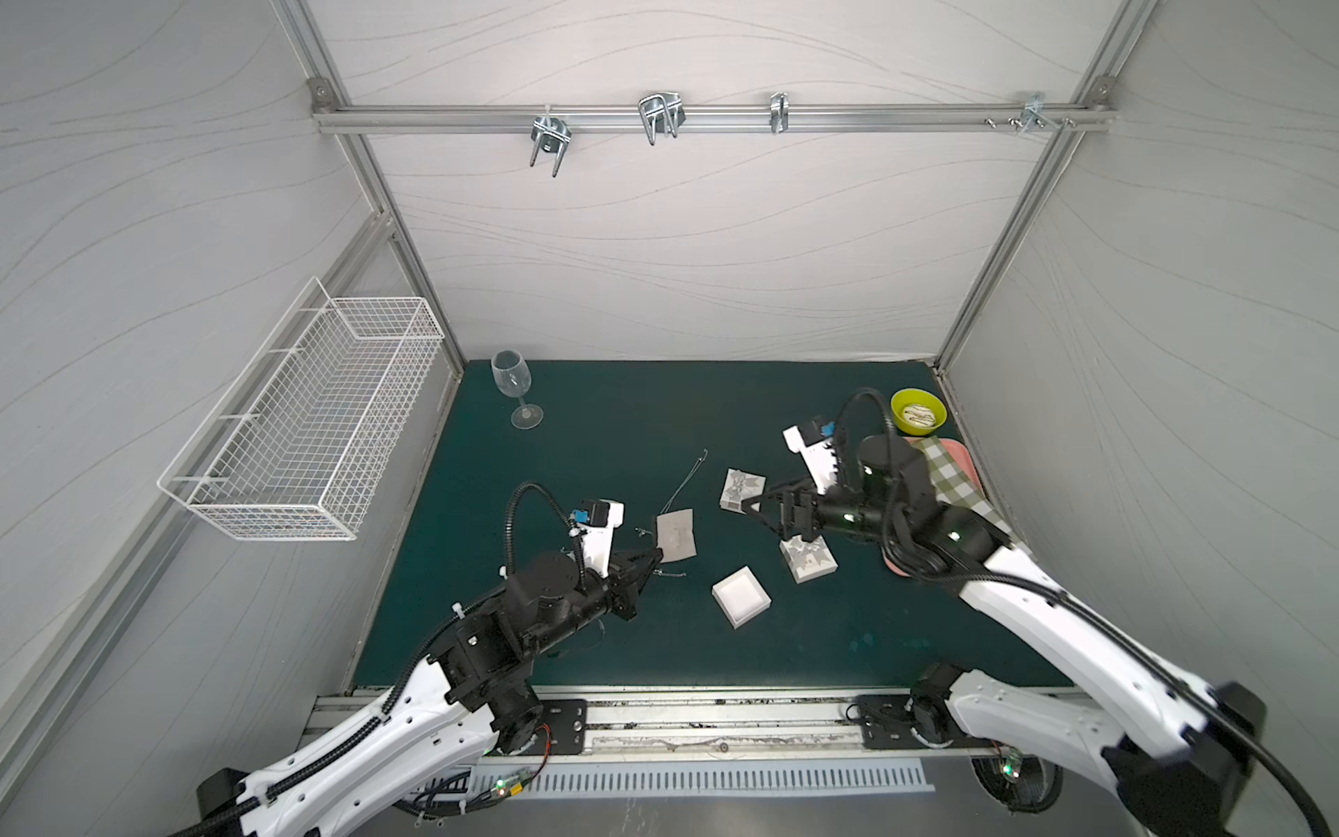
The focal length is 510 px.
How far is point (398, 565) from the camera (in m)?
0.927
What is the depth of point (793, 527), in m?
0.628
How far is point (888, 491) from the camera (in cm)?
54.9
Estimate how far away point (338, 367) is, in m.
0.783
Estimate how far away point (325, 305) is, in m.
0.763
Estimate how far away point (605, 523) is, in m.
0.638
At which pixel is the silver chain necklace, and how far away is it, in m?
(675, 495), 1.012 m
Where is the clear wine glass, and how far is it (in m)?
(510, 370), 0.988 m
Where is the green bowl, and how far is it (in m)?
(916, 412), 1.107 m
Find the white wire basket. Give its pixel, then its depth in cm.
(303, 440), 70.1 cm
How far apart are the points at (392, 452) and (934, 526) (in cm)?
68.0
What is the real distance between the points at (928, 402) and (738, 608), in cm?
62.0
